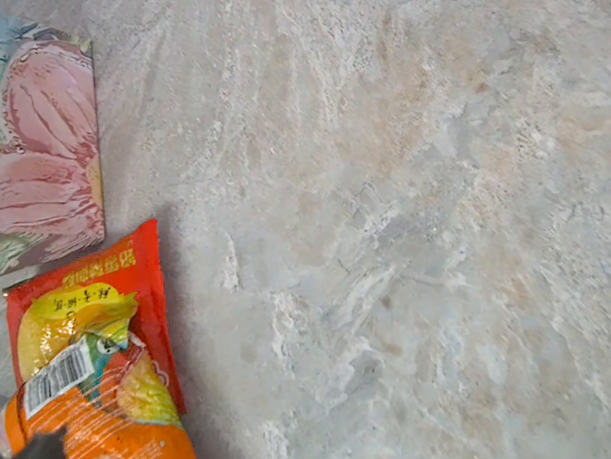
Which sits further from the lens, the spot at pixel (x=108, y=341) or the spot at pixel (x=544, y=453)?
the spot at pixel (x=108, y=341)
Straight-line distance, the spot at pixel (x=21, y=111) to the spot at pixel (x=347, y=313)?
18.0 cm
The spot at pixel (x=347, y=313) is how far from the camera?
27.9 cm
Distance of the spot at pixel (x=21, y=111) from the lens?
31.0 cm
From the camera, how far is the spot at pixel (x=33, y=155)?
31.5 cm
Is the spot at pixel (x=278, y=362) out past 10 cm from the camera? Reply YES or NO.
YES
distance the spot at pixel (x=278, y=362) and the spot at pixel (x=544, y=453)
11.7 cm
